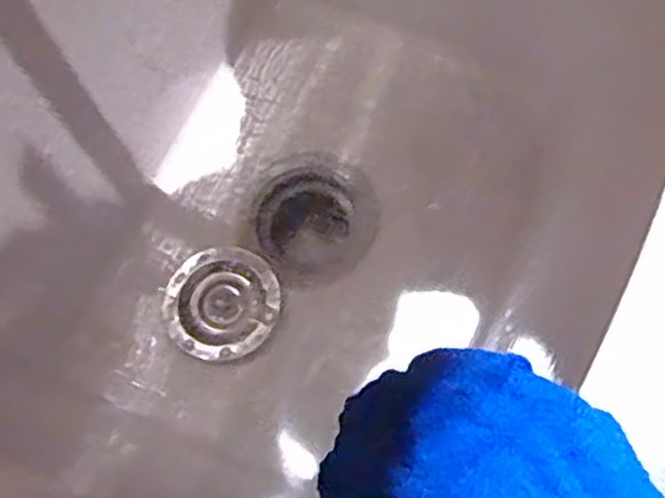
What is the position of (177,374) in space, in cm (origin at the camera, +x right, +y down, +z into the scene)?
(-11.0, 8.9, 54.2)

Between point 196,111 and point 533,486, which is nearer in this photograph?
point 533,486

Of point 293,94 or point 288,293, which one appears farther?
point 293,94

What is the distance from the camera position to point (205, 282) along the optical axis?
1.849ft

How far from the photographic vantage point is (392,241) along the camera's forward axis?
576 millimetres

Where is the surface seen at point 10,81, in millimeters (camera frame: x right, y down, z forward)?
(-166, -87, 392)

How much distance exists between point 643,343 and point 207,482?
338mm

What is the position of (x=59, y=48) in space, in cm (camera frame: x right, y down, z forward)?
(-15.3, -11.3, 42.3)

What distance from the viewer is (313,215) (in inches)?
23.49

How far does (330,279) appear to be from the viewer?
564 mm

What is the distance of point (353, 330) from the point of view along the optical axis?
1.814ft

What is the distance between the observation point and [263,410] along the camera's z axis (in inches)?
20.91

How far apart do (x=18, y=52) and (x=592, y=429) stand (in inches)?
13.04

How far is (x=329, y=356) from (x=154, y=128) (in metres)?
0.214

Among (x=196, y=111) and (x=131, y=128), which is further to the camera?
(x=196, y=111)

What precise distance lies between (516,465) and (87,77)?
1.155ft

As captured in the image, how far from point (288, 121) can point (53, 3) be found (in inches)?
9.48

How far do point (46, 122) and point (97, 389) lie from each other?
19.7cm

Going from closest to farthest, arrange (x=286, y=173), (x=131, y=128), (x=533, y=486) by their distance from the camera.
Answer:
1. (x=533, y=486)
2. (x=131, y=128)
3. (x=286, y=173)

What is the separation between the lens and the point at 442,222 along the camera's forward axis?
578mm

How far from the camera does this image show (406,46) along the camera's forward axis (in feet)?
2.059

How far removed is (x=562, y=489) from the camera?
0.715 ft

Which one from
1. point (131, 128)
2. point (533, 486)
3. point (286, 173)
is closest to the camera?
point (533, 486)
